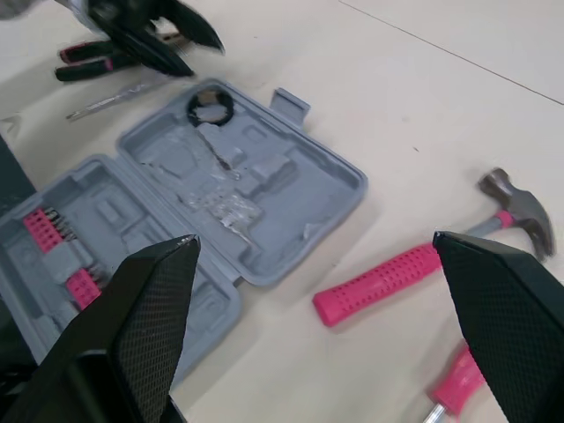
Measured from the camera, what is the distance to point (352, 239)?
0.261 meters

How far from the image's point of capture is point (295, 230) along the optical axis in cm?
26.2

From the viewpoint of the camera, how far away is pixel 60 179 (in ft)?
0.962

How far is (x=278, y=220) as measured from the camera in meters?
0.268

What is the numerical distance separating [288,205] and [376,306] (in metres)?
0.099

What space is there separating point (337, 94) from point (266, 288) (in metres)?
0.205

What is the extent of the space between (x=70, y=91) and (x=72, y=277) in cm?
24.5

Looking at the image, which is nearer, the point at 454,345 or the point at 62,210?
the point at 454,345

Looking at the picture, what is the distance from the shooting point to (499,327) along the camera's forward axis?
71 mm

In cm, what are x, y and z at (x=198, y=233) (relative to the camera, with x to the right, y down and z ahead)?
(-6.4, 1.6, 26.0)

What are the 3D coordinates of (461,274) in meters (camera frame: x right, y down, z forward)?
(0.044, 0.015, 0.085)

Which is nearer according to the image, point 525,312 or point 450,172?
point 525,312

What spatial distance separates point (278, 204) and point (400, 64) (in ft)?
0.687

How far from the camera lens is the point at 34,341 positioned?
0.743 ft

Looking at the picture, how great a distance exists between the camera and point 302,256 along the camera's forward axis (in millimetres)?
242

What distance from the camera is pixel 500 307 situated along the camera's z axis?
0.071m

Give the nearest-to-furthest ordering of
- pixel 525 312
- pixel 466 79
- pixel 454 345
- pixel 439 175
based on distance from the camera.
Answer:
pixel 525 312 → pixel 454 345 → pixel 439 175 → pixel 466 79

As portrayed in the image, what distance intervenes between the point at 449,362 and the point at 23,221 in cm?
33.5

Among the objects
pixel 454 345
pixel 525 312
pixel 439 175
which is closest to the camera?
pixel 525 312

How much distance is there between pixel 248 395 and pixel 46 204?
22.7cm

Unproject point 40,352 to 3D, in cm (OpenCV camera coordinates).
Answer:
(-15.8, 9.1, 22.1)

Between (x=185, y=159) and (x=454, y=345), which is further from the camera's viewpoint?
(x=185, y=159)

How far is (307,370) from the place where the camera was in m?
0.220
